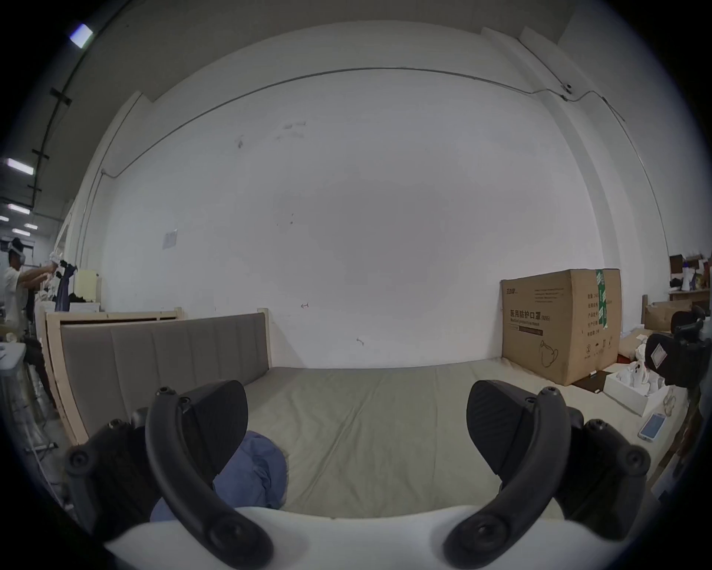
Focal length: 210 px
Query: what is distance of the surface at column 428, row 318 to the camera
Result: 1173 millimetres
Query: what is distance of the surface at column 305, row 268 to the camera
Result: 1264 millimetres
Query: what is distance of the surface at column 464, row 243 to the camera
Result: 1175 millimetres
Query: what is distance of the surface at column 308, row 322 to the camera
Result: 1241 millimetres
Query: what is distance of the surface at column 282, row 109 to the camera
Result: 1397 millimetres
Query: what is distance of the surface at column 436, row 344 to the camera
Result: 1159 millimetres
